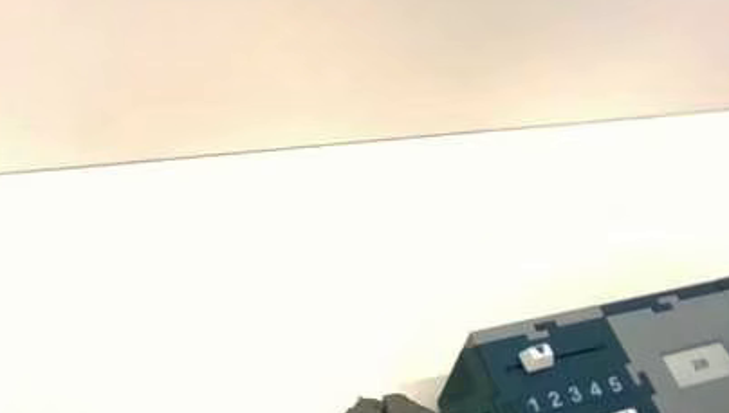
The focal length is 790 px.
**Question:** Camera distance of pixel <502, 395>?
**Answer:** 48.2 centimetres

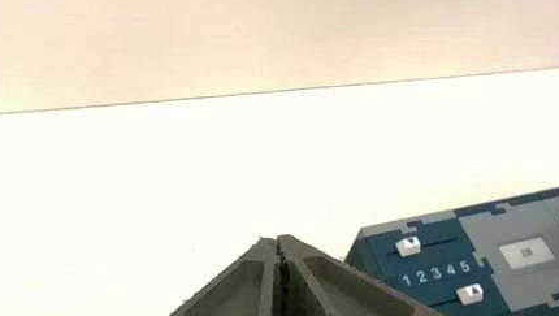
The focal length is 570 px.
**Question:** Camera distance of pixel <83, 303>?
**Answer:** 52.8 centimetres

